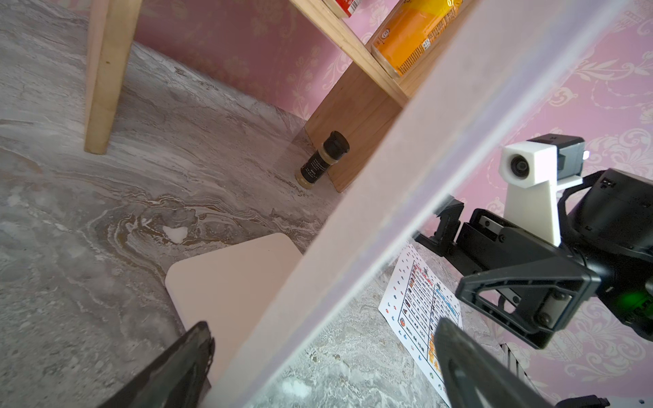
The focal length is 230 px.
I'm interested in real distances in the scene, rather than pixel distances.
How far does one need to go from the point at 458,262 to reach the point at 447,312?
34.6 centimetres

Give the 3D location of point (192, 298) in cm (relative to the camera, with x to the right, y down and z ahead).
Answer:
(-11.4, 7.9, 19.8)

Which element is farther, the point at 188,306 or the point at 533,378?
the point at 533,378

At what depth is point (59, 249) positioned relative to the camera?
0.161 metres

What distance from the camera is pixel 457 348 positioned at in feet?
0.261

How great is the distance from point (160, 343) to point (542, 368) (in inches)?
35.57

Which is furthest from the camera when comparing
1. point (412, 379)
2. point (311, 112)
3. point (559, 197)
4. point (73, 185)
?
point (311, 112)

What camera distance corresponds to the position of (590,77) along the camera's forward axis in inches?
22.89

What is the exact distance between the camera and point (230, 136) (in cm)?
36.2

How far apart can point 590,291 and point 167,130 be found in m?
0.423

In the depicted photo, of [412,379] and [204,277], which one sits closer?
[204,277]

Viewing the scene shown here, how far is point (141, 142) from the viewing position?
0.827 ft

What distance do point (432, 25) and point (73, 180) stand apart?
413 mm

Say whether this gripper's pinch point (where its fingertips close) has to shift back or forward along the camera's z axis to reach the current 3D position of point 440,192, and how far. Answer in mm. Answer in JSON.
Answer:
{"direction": "back", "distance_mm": 37}

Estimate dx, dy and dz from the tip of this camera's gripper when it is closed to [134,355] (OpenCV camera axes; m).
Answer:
(-0.130, 0.049, 0.061)

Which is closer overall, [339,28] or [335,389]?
[339,28]

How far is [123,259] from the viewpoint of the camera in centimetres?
18.2

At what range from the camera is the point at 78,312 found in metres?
0.150

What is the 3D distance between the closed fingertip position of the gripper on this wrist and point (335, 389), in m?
0.196

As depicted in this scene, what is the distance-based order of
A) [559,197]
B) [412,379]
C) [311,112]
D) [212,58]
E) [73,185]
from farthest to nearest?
[311,112] > [212,58] > [412,379] > [559,197] > [73,185]

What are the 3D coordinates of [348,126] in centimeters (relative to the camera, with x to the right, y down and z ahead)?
(5.3, -14.7, 48.9)

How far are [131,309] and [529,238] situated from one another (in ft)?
1.057

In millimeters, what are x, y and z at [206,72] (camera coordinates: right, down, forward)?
(-218, -222, 424)

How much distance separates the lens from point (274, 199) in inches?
13.72

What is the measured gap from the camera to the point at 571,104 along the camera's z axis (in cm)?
60.1

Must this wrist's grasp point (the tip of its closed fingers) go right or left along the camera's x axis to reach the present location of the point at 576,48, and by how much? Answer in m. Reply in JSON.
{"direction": "right", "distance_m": 0.050}

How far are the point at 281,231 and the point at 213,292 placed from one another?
0.121m
